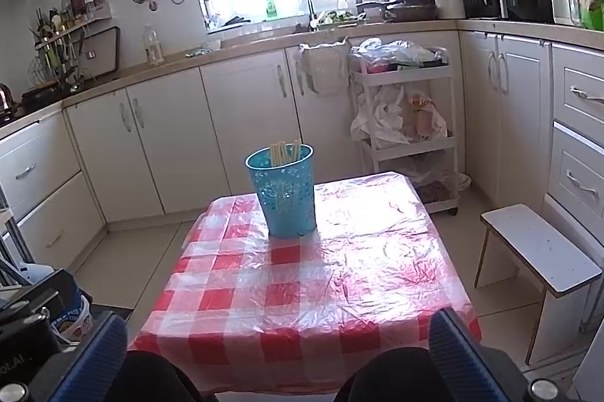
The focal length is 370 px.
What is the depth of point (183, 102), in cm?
154.4
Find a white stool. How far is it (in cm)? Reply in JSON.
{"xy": [541, 258], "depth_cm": 73.1}
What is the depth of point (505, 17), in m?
1.114
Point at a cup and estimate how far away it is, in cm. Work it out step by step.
Location: (283, 191)
Edge pixels: (256, 195), (313, 189)
Span in the image = sqrt((313 - 256)**2 + (195 - 189)**2) = 57 px
Real span ~ 10.8 cm
Distance from the camera = focal length * real span / span in the image = 370 * 10.8 / 57 = 70.1 cm
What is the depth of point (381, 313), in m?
0.502
